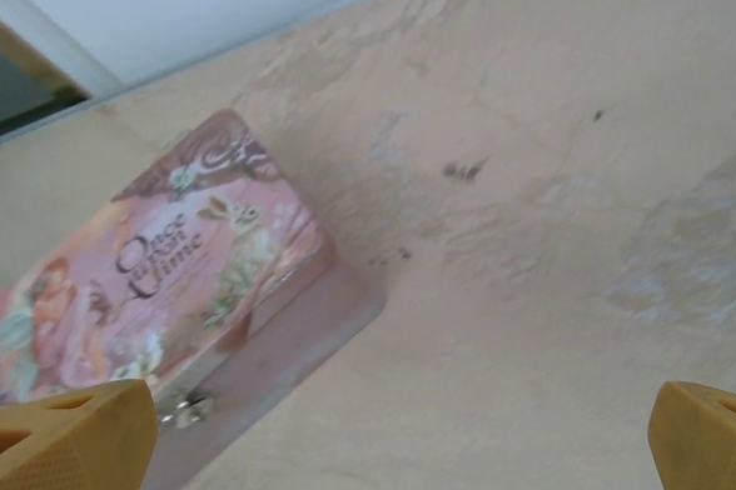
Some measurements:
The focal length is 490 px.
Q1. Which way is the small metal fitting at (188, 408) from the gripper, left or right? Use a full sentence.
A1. Aligning the TCP with the small metal fitting at (188, 408) requires a shift to the left.

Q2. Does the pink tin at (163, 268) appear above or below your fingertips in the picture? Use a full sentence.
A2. The pink tin at (163, 268) appears above the fingertips in the picture.

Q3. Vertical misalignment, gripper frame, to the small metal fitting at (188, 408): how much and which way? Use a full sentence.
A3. In the eye-in-hand camera, the up/down gap between the gripper's aim and the small metal fitting at (188, 408) is 13.4 centimetres down.

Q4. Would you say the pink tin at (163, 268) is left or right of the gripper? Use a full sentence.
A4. To grasp the pink tin at (163, 268), the jaws have to slide left.

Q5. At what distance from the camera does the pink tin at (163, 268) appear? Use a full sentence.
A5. Looking through the camera, the pink tin at (163, 268) is about 30.2 centimetres away.

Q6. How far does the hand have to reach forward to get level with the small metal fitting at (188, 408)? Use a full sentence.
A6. Counting only the direction the gripper points, the small metal fitting at (188, 408) is ahead of the jaw tips by 12.2 centimetres.

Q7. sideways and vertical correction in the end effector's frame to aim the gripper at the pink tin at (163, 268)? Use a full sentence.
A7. To center the pink tin at (163, 268) on the tool axis, the gripper moves 14.7 centimetres left and 8.6 centimetres down.

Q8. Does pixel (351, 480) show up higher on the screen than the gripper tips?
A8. No.

